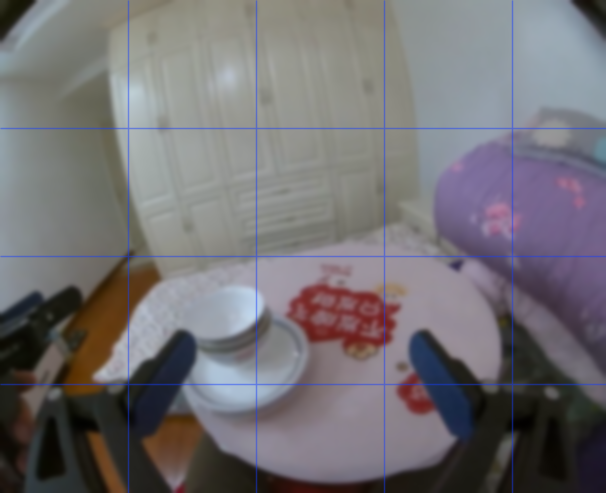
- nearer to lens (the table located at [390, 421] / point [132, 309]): The table located at [390, 421]
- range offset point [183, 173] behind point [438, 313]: 1.3m
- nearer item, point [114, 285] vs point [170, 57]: Point [170, 57]
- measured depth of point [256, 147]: 1.7m
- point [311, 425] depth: 0.3m
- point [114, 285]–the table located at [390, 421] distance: 2.9m
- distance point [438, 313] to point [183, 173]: 1.9m
